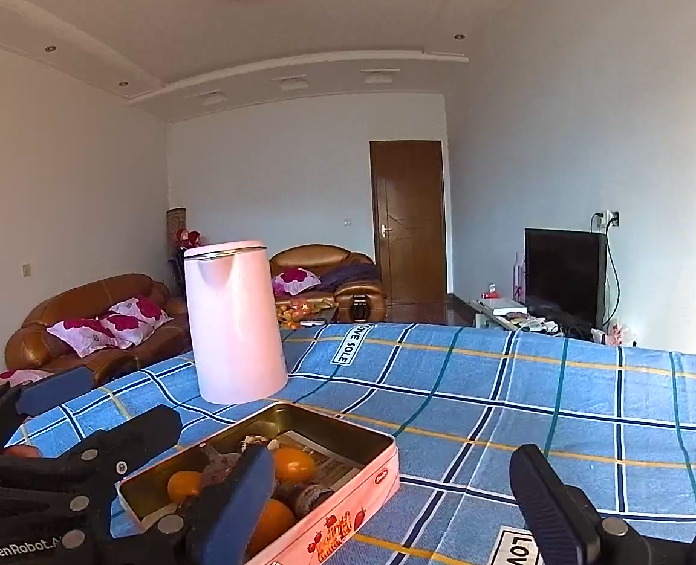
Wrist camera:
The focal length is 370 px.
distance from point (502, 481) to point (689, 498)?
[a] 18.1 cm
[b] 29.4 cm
a

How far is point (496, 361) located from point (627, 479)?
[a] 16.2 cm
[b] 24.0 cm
b

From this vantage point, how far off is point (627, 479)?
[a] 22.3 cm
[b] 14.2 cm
a

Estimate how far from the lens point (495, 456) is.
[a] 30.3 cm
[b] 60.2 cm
a

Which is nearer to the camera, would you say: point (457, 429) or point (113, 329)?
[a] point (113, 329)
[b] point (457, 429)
b

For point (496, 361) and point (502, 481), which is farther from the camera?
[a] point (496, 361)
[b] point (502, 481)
a

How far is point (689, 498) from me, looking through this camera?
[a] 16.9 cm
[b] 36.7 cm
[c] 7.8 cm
a

